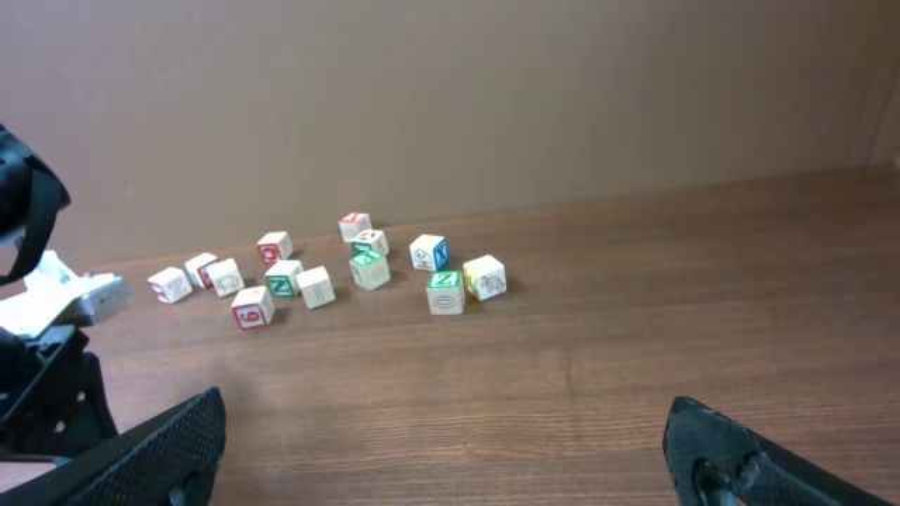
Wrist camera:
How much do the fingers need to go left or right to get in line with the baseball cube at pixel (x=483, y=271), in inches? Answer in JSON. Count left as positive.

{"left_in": -1.3}

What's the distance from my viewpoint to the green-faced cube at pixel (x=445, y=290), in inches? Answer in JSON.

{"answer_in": 16.7}

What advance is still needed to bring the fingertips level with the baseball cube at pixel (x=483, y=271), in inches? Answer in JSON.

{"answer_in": 12.5}

